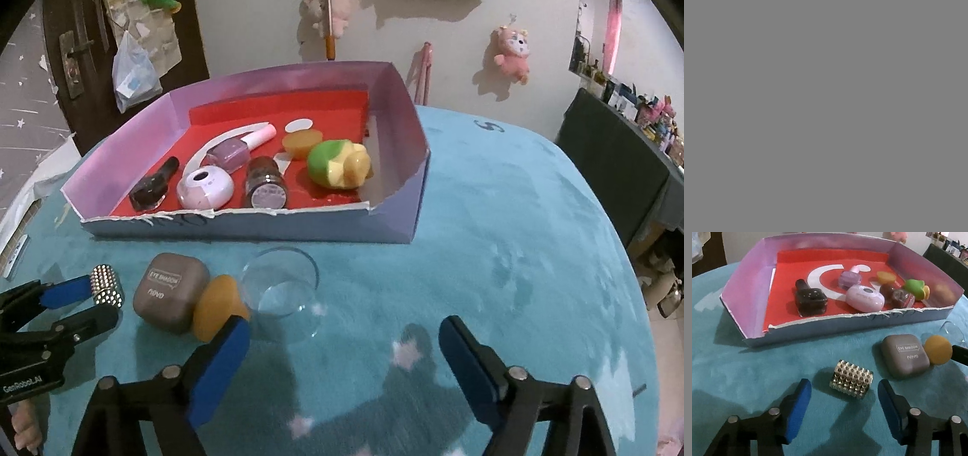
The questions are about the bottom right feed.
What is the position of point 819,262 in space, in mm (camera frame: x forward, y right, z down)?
(278, -25, -172)

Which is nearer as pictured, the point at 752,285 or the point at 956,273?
the point at 752,285

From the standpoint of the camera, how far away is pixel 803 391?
0.10 meters

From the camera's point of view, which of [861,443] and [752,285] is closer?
[861,443]

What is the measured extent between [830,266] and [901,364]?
23.5 centimetres

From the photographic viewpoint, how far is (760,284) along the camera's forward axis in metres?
0.20

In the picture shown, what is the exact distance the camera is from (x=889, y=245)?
0.28 meters

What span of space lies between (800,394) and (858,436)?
0.192 feet

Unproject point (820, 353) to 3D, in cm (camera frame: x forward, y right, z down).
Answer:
(14.7, -1.0, 0.9)

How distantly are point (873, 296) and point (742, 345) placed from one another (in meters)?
0.17

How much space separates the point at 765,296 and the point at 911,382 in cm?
21.8

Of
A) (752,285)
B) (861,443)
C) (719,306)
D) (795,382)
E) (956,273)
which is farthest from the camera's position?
(956,273)

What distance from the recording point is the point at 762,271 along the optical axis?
8.62 inches

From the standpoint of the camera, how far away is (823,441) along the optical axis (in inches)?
3.83

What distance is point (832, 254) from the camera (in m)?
0.28

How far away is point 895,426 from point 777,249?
1.086 ft

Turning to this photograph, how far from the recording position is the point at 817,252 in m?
0.27

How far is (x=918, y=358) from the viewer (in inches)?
5.08

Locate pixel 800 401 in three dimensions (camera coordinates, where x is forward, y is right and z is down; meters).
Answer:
(0.091, -0.020, 0.038)

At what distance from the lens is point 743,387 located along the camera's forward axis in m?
0.12

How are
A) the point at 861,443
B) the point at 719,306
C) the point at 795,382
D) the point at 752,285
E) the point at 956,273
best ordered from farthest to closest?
1. the point at 956,273
2. the point at 719,306
3. the point at 752,285
4. the point at 795,382
5. the point at 861,443

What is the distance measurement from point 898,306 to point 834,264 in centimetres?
16.9

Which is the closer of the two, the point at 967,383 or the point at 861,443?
the point at 861,443
